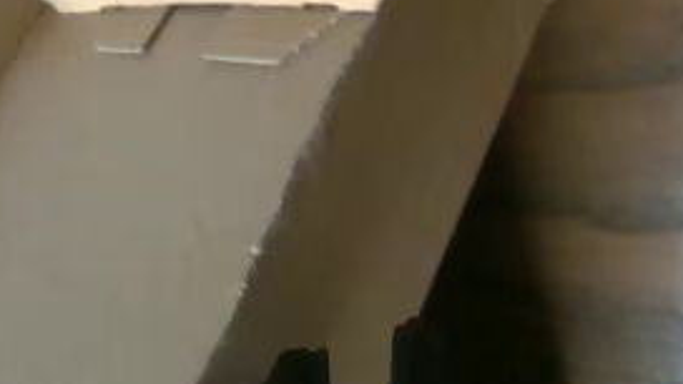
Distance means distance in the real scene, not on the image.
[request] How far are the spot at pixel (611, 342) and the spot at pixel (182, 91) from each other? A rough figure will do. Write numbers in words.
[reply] eleven centimetres
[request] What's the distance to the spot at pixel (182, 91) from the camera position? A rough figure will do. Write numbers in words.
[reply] nineteen centimetres
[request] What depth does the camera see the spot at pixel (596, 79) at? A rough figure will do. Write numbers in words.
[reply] fourteen centimetres
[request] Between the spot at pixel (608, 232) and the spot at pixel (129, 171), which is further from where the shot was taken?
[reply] the spot at pixel (129, 171)
